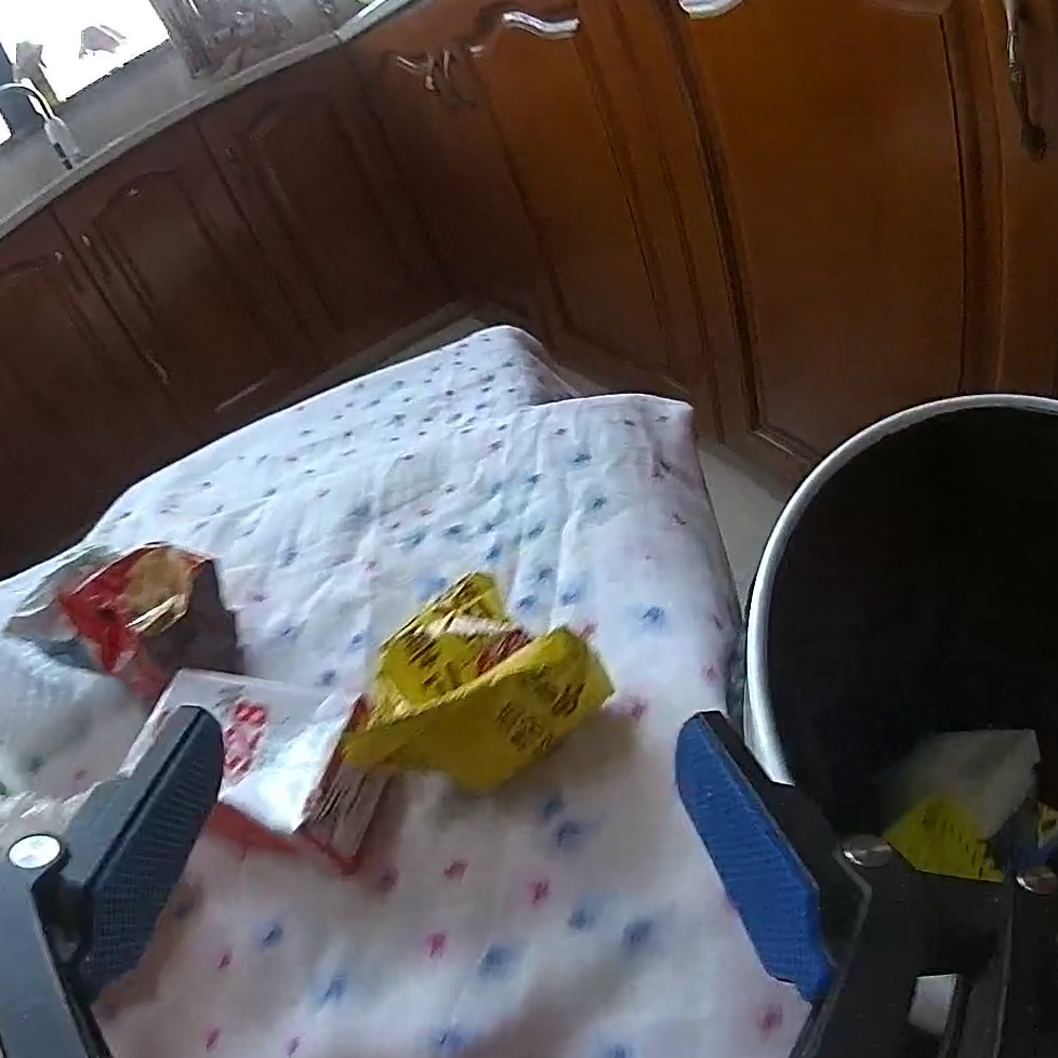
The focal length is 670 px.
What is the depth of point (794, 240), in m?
0.52
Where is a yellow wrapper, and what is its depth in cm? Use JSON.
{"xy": [471, 698], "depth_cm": 15.9}
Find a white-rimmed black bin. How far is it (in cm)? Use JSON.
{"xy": [1000, 560], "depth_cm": 18.7}
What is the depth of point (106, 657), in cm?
24.7
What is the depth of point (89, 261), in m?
1.19
